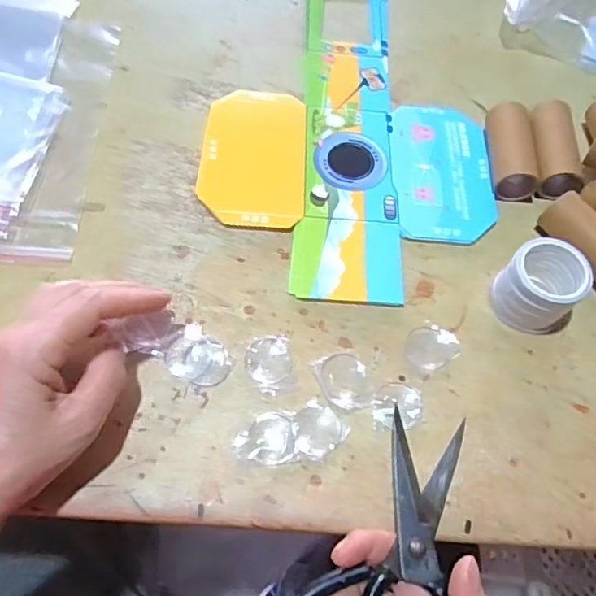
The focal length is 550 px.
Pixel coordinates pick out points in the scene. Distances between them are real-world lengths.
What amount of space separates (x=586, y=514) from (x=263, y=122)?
1.147 ft

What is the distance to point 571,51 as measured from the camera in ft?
1.69

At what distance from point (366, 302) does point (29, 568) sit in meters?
0.38

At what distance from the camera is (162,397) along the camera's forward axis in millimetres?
335

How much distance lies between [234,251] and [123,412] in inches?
5.24

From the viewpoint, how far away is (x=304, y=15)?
0.51 metres

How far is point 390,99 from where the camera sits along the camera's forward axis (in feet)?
1.52

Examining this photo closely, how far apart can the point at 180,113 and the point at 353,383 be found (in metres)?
0.26

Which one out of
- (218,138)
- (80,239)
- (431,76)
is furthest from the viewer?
(431,76)

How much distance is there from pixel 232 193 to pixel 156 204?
0.06 meters

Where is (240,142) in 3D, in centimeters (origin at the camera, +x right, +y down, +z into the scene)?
(-4.5, -12.0, 42.5)

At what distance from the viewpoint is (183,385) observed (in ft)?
1.11

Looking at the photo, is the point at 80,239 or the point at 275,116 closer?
the point at 80,239

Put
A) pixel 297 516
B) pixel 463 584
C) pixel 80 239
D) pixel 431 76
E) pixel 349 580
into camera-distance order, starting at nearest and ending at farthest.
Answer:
pixel 463 584 → pixel 349 580 → pixel 297 516 → pixel 80 239 → pixel 431 76

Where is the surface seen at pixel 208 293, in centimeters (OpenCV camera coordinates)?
(-6.1, -0.3, 37.1)

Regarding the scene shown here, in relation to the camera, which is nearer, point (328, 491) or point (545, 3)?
point (328, 491)

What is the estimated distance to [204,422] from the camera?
330mm

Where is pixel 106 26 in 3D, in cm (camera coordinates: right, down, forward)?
(-16.8, -23.7, 48.1)

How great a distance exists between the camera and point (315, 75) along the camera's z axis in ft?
1.54

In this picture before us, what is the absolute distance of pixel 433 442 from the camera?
0.33 metres

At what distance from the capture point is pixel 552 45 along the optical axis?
518 mm

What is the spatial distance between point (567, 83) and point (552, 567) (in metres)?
0.58

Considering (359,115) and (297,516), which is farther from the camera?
(359,115)
